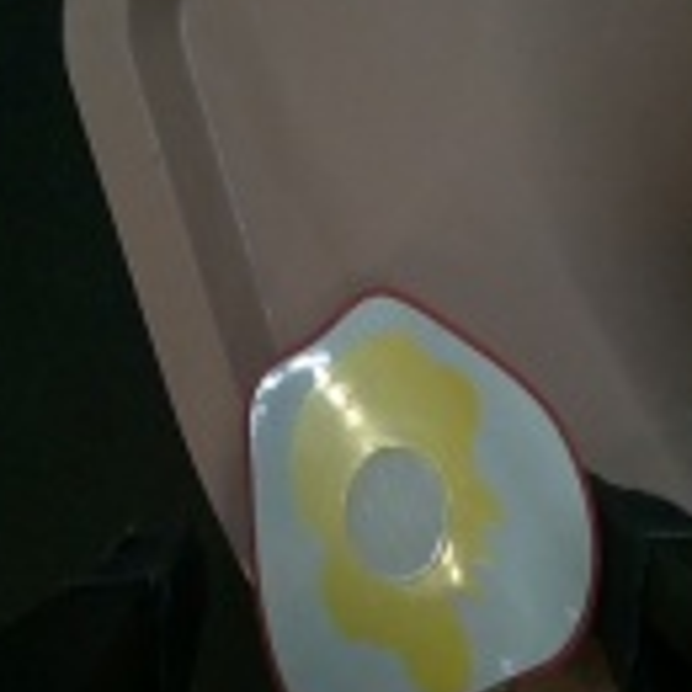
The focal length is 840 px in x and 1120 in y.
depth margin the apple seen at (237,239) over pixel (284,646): not in view
pink tray position in the image: (252,77)
